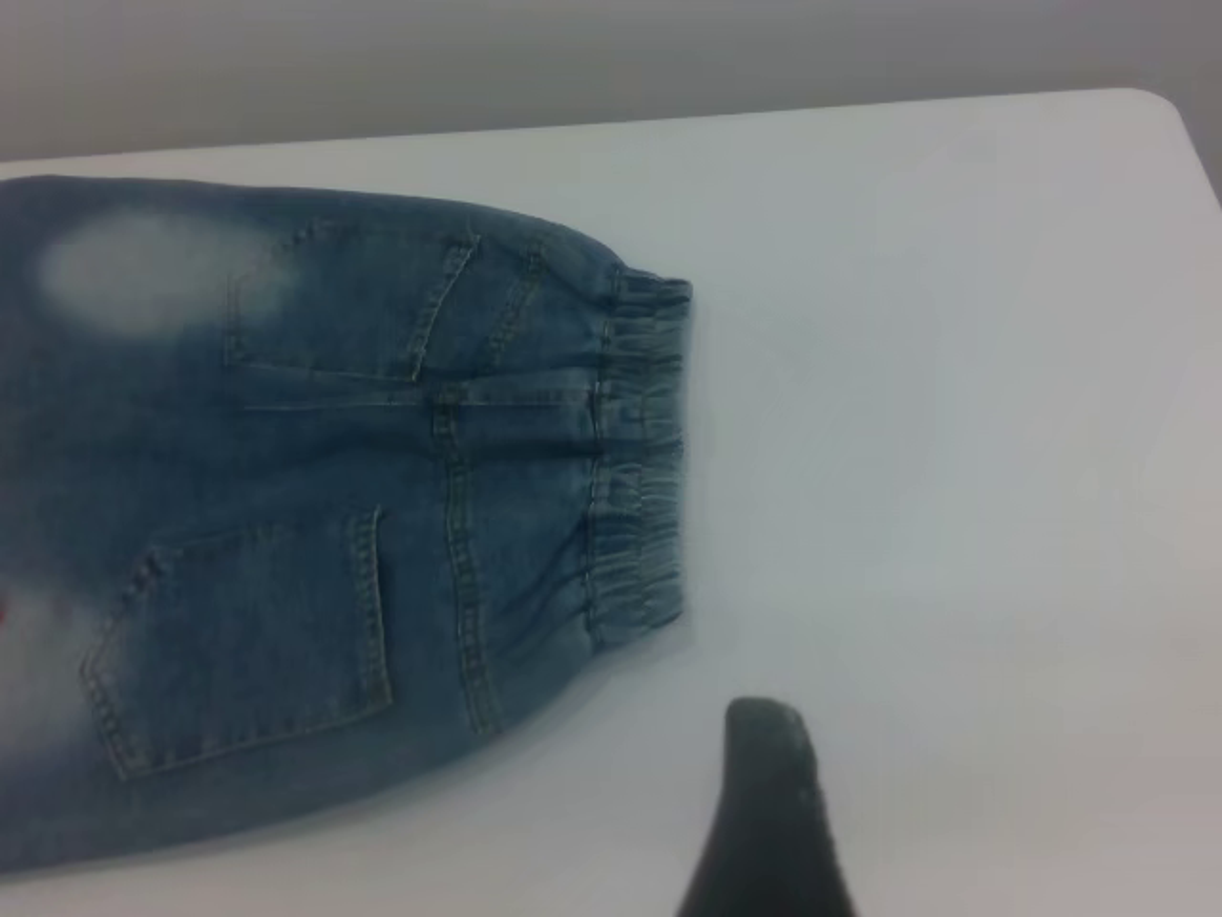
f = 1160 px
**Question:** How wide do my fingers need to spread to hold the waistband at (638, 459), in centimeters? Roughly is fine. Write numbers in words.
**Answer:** four centimetres

